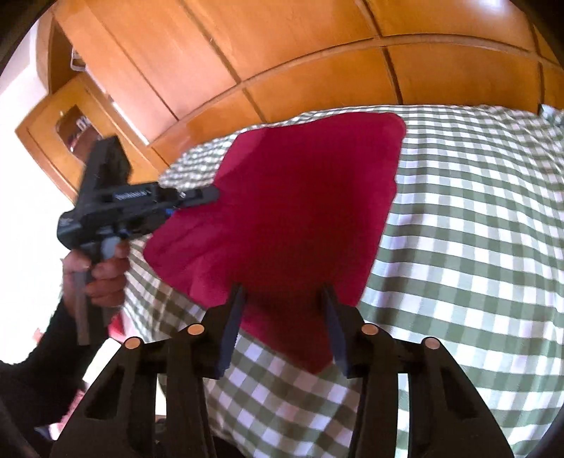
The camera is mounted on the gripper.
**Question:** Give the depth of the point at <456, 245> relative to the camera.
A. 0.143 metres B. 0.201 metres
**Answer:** A

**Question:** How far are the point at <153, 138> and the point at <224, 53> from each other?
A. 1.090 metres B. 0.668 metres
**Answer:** B

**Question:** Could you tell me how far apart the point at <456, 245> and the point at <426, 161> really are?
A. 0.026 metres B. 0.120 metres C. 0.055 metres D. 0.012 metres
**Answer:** B

